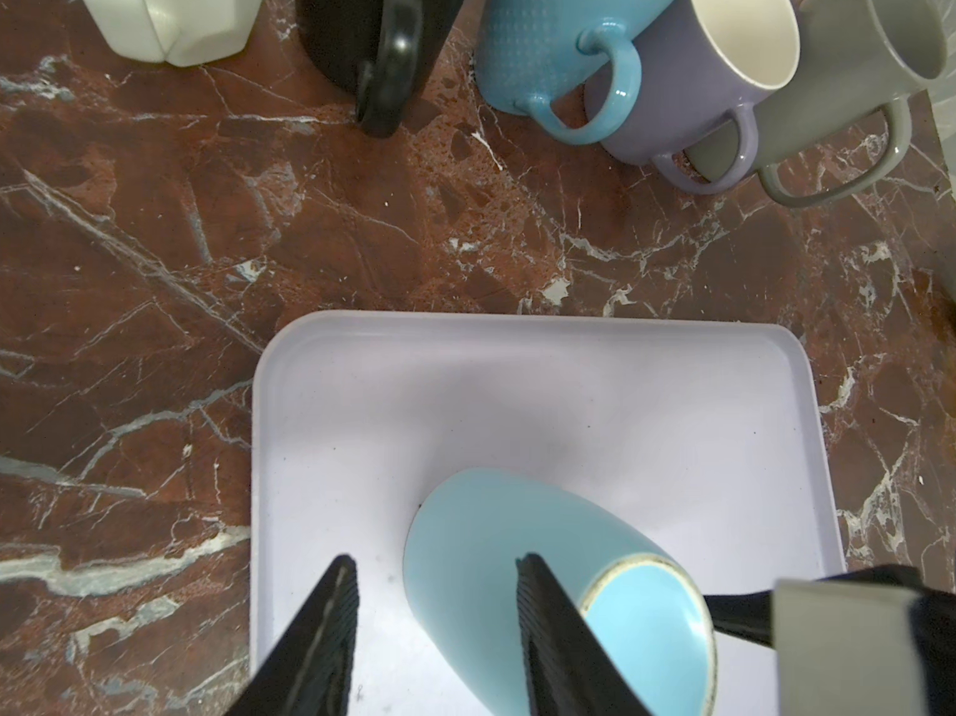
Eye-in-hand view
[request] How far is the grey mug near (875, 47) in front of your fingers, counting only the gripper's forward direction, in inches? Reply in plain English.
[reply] In the gripper's forward direction, the gap from the tips to the grey mug near (875, 47) measures 7.7 in.
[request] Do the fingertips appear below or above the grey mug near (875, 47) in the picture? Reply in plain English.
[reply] The fingertips appear below the grey mug near (875, 47) in the picture.
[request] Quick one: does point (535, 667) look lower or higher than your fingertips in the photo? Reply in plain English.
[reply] Point (535, 667) is lower in the photo.
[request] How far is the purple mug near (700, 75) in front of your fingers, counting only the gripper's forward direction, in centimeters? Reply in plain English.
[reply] The forward offset of the purple mug near (700, 75) from the gripper's fingertips along the gripper's axis is 19.3 cm.
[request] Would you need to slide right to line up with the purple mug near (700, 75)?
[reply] yes
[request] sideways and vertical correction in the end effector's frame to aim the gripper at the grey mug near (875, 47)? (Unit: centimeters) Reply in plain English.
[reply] The in-plane displacement from the gripper axis to the grey mug near (875, 47) amounts to 23.2 cm right and 11.8 cm up.
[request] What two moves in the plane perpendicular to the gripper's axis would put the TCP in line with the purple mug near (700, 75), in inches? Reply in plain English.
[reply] The in-plane displacement from the gripper axis to the purple mug near (700, 75) amounts to 5.6 in right and 4.2 in up.
